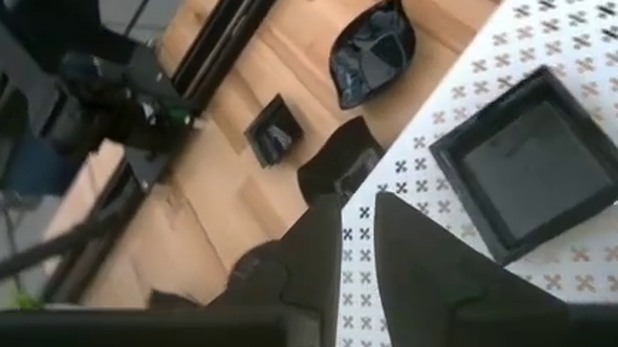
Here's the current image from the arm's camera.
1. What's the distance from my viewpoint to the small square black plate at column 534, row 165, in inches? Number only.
7.5
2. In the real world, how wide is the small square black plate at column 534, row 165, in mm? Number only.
61
